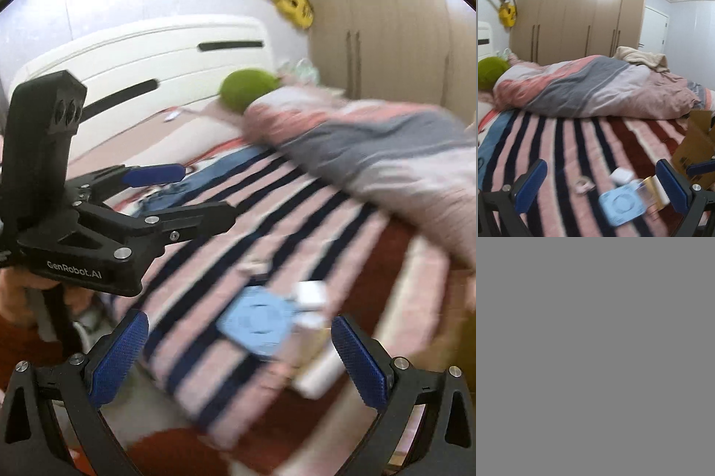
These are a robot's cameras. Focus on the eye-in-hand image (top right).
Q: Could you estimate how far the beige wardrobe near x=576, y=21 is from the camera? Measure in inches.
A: around 59.5 inches
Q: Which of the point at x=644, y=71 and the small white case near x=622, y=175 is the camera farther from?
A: the point at x=644, y=71
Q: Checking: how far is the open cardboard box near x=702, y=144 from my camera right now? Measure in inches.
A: around 8.3 inches
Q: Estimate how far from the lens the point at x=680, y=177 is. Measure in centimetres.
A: around 7.4 centimetres
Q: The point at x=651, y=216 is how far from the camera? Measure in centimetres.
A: around 20.3 centimetres
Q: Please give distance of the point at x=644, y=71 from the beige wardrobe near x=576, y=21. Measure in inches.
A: around 59.7 inches
